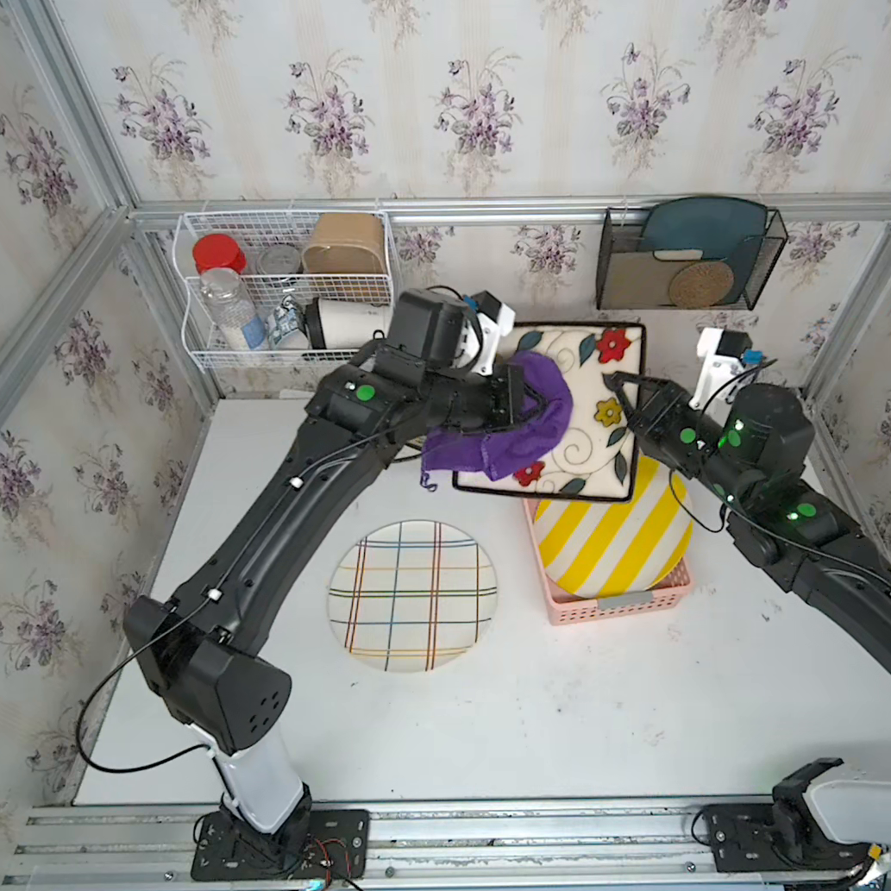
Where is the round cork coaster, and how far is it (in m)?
(697, 284), 0.987 m
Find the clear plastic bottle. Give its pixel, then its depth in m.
(220, 287), 0.868 m
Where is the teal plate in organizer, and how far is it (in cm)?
(730, 231), 97.3 cm
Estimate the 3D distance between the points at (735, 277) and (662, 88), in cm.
29.4
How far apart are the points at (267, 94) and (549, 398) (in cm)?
58.6
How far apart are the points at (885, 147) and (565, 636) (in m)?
0.854
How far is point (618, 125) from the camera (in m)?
0.907
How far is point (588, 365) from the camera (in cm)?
73.2
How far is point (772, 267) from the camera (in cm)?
95.9
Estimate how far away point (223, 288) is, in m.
0.867
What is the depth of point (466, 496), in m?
0.730
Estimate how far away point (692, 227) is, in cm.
94.1
